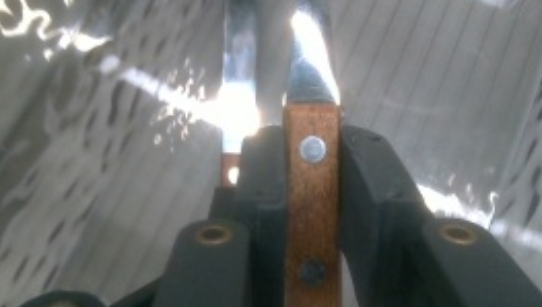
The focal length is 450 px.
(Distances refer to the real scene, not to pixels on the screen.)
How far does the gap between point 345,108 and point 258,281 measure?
0.128 metres

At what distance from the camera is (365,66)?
19.3 centimetres

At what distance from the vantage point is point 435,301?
62mm

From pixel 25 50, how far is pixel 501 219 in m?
0.184

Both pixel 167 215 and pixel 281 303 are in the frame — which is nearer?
pixel 281 303

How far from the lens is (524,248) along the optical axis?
0.150 meters

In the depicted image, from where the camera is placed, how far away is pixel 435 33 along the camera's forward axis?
0.195 meters

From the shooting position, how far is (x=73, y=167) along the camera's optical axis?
0.509ft

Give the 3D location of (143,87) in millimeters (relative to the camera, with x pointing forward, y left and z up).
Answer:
(187, 54, 28)

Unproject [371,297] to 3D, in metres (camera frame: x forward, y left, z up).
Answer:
(0.073, -0.016, -0.023)

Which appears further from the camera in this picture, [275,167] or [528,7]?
[528,7]

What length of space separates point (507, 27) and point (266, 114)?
11.4cm

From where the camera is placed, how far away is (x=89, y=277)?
7.09 inches

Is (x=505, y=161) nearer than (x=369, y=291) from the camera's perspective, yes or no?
No

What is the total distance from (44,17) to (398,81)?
140 mm

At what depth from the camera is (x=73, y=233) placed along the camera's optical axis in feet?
0.581

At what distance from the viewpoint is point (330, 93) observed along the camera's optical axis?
8.9 cm

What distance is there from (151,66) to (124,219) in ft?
0.210

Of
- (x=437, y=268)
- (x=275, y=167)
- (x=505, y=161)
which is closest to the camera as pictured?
(x=437, y=268)

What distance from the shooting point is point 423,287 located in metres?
0.068

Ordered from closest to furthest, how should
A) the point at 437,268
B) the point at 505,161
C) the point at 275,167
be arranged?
the point at 437,268 → the point at 275,167 → the point at 505,161

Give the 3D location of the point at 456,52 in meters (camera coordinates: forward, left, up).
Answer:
(0.194, -0.081, 0.044)

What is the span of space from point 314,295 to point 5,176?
0.089 meters
